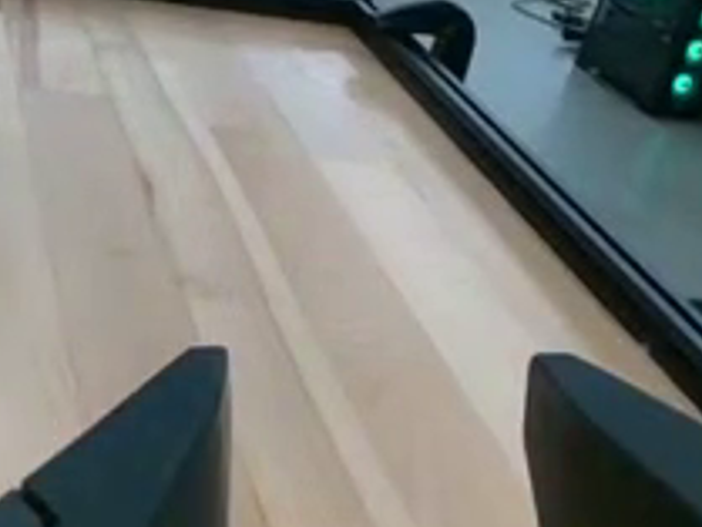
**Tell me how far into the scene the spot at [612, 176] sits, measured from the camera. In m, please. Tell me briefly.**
Looks like 2.846 metres.

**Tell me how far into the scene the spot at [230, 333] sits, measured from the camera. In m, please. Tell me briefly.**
Looks like 0.388 metres.

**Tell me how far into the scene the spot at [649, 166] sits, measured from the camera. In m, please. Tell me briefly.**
Looks like 2.959 metres.

